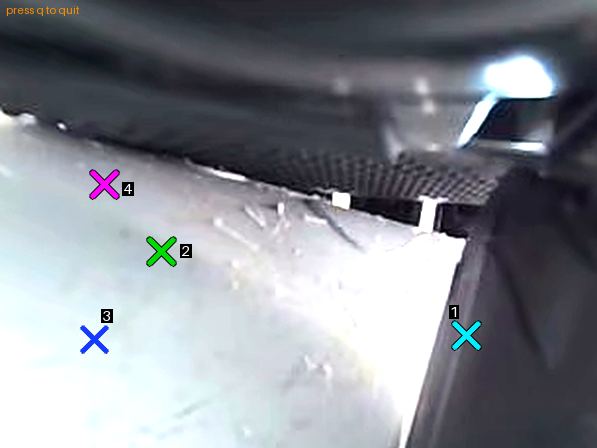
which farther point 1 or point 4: point 4
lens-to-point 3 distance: 0.08 metres
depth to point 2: 0.08 metres
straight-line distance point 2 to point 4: 0.01 metres
